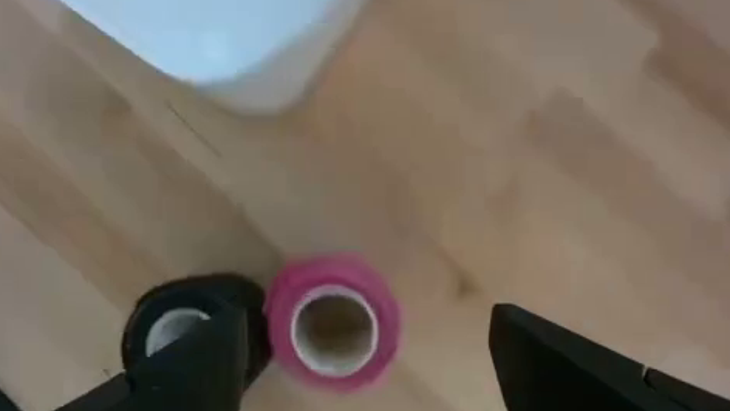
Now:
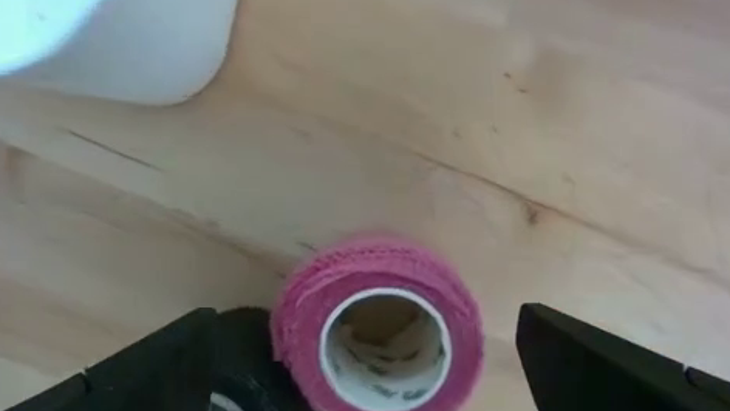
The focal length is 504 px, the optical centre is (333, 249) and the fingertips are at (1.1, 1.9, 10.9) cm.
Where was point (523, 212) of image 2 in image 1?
[458, 285]
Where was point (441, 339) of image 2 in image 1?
[372, 339]
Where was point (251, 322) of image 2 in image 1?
[244, 287]
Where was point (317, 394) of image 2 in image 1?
[281, 347]
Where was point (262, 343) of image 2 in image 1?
[250, 303]
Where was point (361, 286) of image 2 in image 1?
[333, 287]
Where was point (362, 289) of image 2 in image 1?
[333, 289]
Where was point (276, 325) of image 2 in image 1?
[268, 291]
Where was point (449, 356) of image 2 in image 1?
[373, 350]
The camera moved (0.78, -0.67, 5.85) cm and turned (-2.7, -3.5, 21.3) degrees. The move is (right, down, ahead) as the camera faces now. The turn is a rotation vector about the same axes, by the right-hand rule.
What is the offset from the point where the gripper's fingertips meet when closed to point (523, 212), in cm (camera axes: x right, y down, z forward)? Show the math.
Match in image 1: (458, 285)
Lens distortion: small
Corrected for the turn = (458, 285) rotated by (2.7, 3.5, -21.3) degrees = (491, 208)
Disparity in x = 491 − 523 = -32 px
Pixels from centre = 491 − 333 = 158 px
Depth = (focal length × move right − pixels from centre × move ahead) / disparity = (504 × 0.78 − 158 × 5.85) / (-32) = (393.12 − 924.3) / (-32) = -531.18 / (-32) = 16.6 cm
Right of the camera = (x − centre x) × depth / focal length = (523 − 333) × 16.6 / 504 = 6.3 cm
Down from the camera = (y − centre y) × depth / focal length = (212 − 249) × 16.6 / 504 = -1.2 cm
From the fingertips = (right, down, depth) − fingertips = (6.3, -1.2, 16.6) − (1.1, 1.9, 10.9) = (5.2, -3.1, 5.7) cm
Between the fingers? no
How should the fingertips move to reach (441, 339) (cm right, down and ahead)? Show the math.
Match in image 1: (372, 339)
Lens distortion: small
Corrected for the turn = (372, 339) rotated by (2.7, 3.5, -21.3) degrees = (428, 290)
Disparity in y = 290 − 339 = -49 px
Pixels from centre = 290 − 249 = 41 px
Depth = (focal length × move down − pixels from centre × move ahead) / disparity = (504 × (-0.67) − 41 × 5.85) / (-49) = (-337.68 − 239.85) / (-49) = -577.53 / (-49) = 11.8 cm
Right of the camera = (x − centre x) × depth / focal length = (441 − 333) × 11.8 / 504 = 2.5 cm
Down from the camera = (y − centre y) × depth / focal length = (339 − 249) × 11.8 / 504 = 2.1 cm
From the fingertips = (right, down, depth) − fingertips = (2.5, 2.1, 11.8) − (1.1, 1.9, 10.9) = (1.4, 0.2, 0.9) cm
Between the fingers? maybe
